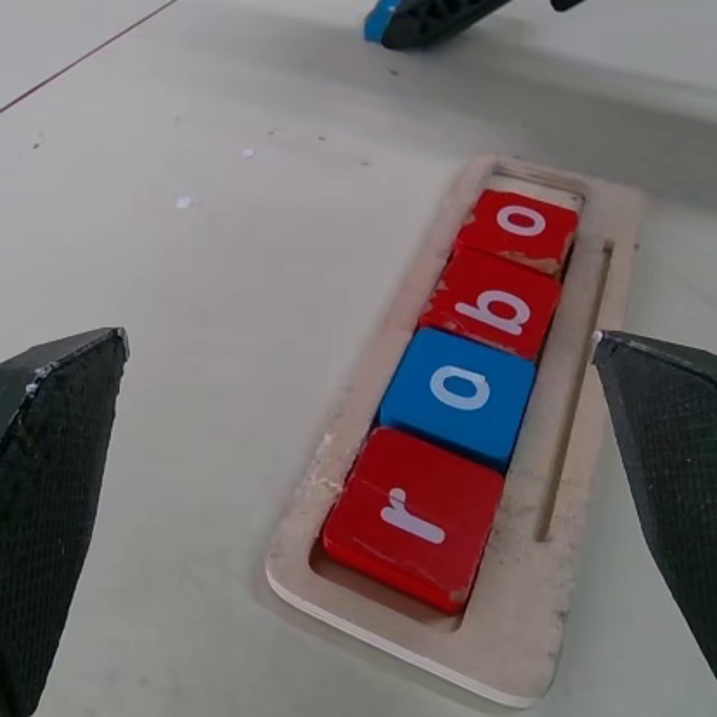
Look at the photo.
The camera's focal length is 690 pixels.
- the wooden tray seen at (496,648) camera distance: 13.1cm
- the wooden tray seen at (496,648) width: 6.2cm
